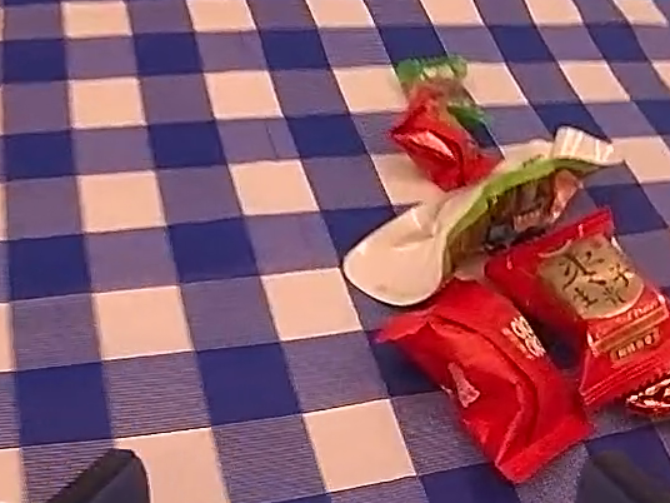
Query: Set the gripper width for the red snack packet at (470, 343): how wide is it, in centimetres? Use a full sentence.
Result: From the image, the width of the red snack packet at (470, 343) is estimated at 3.2 centimetres.
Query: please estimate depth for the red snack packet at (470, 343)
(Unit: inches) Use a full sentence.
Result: Along the camera's viewing axis, the red snack packet at (470, 343) is 10.7 inches out.
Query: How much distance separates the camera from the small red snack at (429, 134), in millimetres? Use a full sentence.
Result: In camera coordinates, the small red snack at (429, 134) has a depth of 346 millimetres.
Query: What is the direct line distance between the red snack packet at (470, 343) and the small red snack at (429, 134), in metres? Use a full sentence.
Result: The segment joining the red snack packet at (470, 343) and the small red snack at (429, 134) has a length of 0.102 metres.
